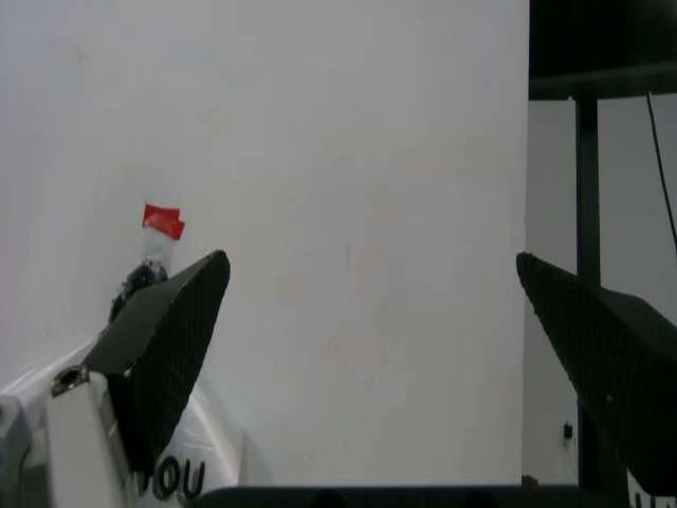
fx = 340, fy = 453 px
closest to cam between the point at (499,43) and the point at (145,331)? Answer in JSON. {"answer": "point at (145,331)"}
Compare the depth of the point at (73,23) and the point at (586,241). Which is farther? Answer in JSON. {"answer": "point at (586,241)"}
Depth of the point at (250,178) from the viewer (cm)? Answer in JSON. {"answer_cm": 48.9}
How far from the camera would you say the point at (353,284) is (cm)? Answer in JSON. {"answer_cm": 46.9}
